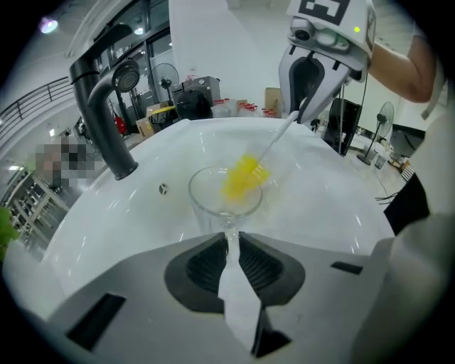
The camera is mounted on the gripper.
Depth reading at point (x=161, y=164)? Round it. Write numbers in words.
Sixteen centimetres
Give me the depth of point (x=172, y=107). Round it. Write numbers in words.
One hundred fifty-five centimetres
How far away does point (x=144, y=137) sit from the point where this was shot? Round it. Write numbers in words.
Two hundred six centimetres
point (x=245, y=263) further than 4 centimetres from cam
Answer yes or no.
Yes
What's the camera depth reading for point (x=225, y=241)? Round it. Write numbers in words.
Ten centimetres
Estimate the camera's range to point (x=209, y=90). Round it. Write numbers in words.
One hundred sixteen centimetres
